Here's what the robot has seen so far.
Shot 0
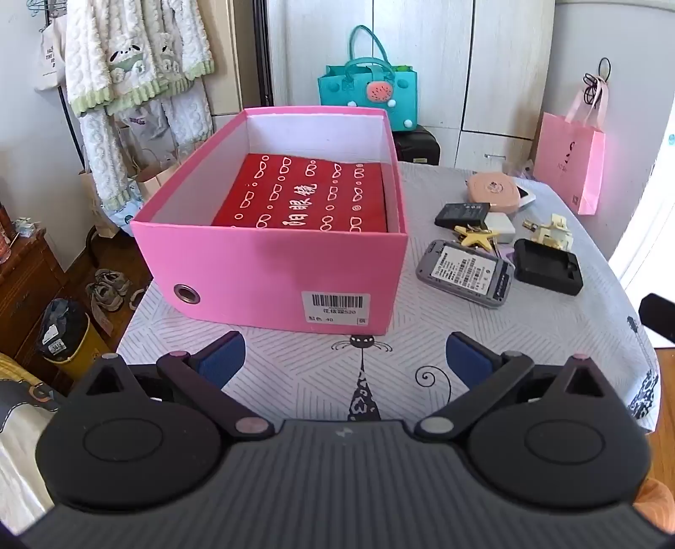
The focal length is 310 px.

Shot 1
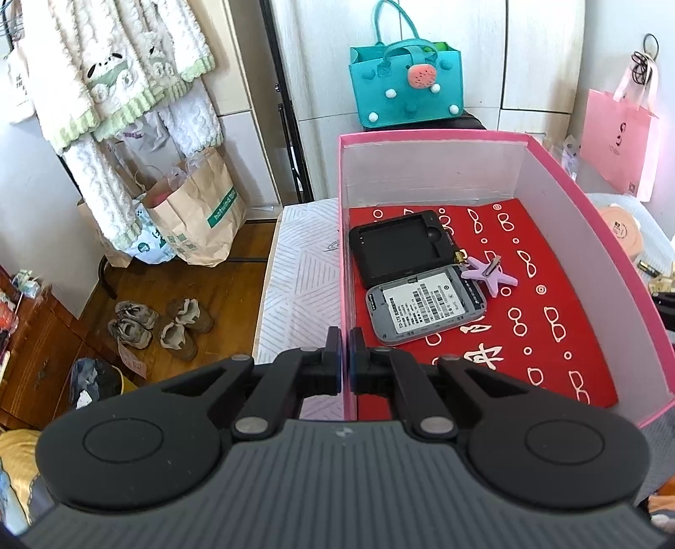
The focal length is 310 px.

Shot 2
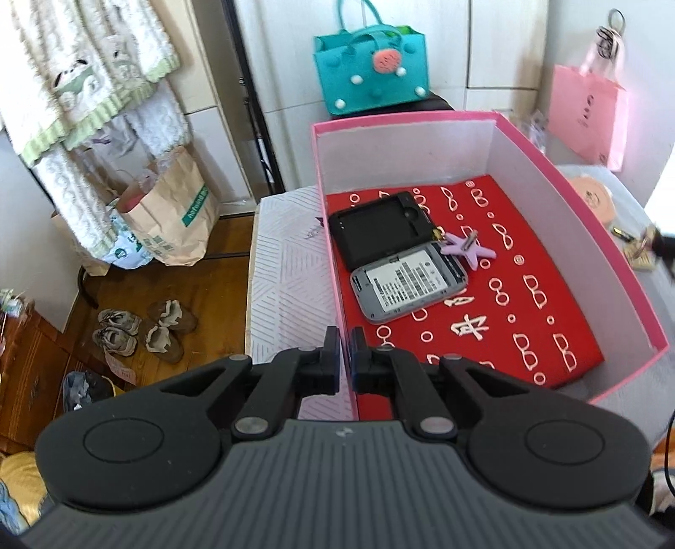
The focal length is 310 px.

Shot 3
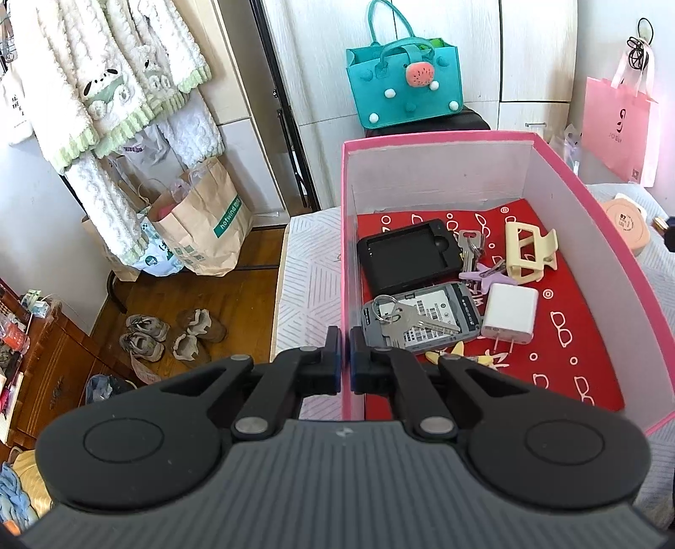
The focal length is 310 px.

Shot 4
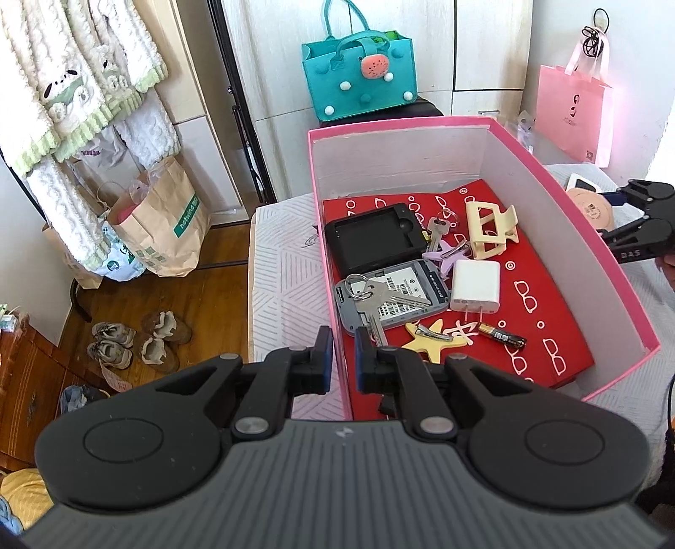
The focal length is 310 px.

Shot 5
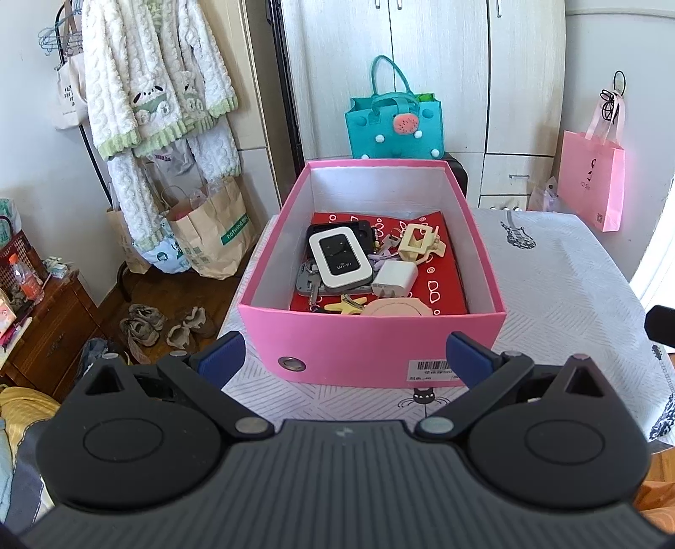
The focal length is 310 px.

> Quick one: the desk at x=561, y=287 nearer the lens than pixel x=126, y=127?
Yes
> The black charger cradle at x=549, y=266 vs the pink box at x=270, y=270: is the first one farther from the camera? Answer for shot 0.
Yes
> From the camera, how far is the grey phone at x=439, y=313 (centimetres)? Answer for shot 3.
25.3
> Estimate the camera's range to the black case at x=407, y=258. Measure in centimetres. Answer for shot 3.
29.1
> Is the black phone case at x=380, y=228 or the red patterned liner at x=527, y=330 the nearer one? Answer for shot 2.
red patterned liner
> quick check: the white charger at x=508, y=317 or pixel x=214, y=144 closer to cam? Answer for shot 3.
white charger at x=508, y=317
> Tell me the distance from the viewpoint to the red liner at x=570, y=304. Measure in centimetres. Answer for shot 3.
21.8
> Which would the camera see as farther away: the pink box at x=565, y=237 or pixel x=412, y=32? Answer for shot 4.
pixel x=412, y=32
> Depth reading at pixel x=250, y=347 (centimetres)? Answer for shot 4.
26.1
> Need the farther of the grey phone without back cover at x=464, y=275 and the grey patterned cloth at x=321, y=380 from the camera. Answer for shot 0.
grey phone without back cover
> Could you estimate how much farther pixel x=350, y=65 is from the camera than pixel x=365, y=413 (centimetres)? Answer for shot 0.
55.8
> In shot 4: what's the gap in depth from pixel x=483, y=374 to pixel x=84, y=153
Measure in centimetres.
78.3
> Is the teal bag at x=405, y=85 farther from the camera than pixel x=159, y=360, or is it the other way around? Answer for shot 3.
pixel x=159, y=360
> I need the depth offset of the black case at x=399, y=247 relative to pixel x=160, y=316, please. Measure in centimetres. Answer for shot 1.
-81.0
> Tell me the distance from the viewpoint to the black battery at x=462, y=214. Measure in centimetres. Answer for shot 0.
36.6
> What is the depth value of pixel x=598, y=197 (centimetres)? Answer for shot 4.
30.4
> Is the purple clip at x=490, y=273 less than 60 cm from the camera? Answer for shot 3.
Yes
